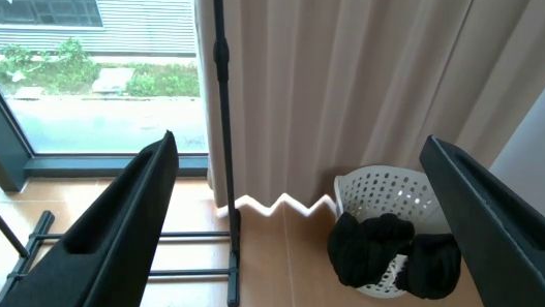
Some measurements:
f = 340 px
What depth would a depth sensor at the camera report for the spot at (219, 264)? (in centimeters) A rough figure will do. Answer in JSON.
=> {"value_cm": 115}
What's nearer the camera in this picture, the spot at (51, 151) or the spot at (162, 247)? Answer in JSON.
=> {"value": "spot at (162, 247)"}
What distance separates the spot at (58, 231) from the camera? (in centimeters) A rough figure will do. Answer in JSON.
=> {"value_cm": 125}
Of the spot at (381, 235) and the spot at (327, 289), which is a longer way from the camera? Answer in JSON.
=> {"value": "spot at (327, 289)"}
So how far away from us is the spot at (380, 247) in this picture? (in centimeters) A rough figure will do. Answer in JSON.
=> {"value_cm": 89}
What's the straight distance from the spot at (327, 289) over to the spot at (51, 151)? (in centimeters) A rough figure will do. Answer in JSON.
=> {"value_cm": 136}
